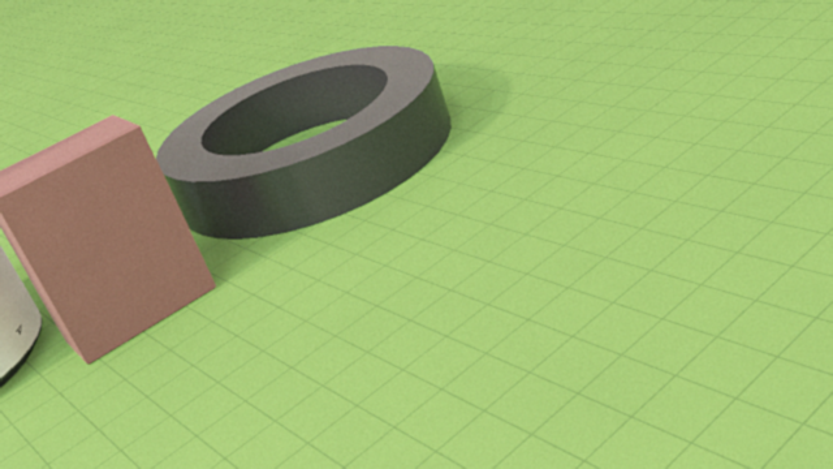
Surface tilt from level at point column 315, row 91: 90°
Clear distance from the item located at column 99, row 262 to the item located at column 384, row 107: 0.8 inches
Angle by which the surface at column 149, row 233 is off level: 90°
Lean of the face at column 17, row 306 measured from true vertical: 0°
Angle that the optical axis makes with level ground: 27°
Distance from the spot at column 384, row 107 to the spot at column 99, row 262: 4.4 inches
